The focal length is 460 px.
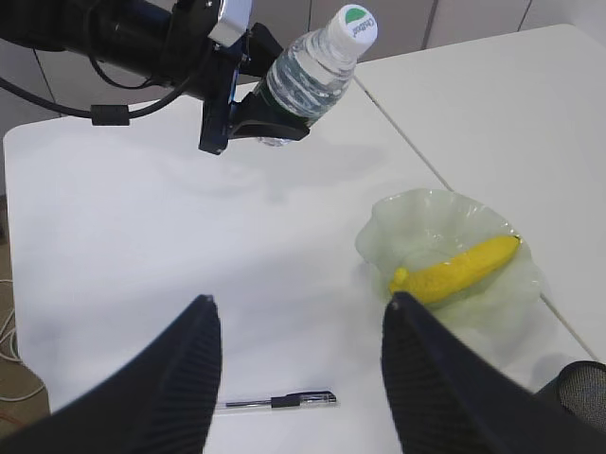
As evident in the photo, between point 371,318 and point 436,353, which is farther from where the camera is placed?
point 371,318

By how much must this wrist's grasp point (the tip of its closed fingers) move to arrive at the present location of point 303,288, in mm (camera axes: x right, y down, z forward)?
(0, 75, 468)

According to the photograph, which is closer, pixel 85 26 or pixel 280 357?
pixel 85 26

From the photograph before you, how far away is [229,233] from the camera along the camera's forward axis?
0.64 m

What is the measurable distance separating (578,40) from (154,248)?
3.434 ft

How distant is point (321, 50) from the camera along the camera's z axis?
388mm

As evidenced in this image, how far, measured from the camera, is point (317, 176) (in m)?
0.73

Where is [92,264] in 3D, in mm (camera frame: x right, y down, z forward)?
(-271, 71, 596)

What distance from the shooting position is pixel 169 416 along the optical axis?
77 mm

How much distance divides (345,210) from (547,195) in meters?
0.33

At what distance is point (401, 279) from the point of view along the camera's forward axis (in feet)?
1.66

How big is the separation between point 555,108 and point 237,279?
696 millimetres

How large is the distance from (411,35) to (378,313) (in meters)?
1.36

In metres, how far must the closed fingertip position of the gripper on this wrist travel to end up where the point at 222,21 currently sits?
0.31

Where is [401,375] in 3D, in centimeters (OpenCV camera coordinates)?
(2.1, 3.6, 10.2)

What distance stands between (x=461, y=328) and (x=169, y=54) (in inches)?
17.60

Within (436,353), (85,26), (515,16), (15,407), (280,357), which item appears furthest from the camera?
(515,16)

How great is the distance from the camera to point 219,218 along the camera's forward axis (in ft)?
2.16

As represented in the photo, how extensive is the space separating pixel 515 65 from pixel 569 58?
14.1cm

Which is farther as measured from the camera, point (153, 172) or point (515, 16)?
point (515, 16)

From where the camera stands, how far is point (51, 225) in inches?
24.99

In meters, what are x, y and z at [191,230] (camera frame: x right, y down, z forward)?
(-0.156, 0.030, 0.641)

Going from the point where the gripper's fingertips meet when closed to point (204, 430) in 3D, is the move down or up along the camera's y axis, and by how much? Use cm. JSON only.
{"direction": "down", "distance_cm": 2.4}

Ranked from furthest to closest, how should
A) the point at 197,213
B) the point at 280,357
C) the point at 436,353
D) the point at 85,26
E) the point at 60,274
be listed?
the point at 197,213 > the point at 60,274 > the point at 280,357 > the point at 85,26 > the point at 436,353

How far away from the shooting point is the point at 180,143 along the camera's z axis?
760mm

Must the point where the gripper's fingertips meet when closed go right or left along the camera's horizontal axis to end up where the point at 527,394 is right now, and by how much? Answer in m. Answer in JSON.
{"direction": "right", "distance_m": 0.037}

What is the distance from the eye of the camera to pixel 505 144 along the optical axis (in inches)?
31.92
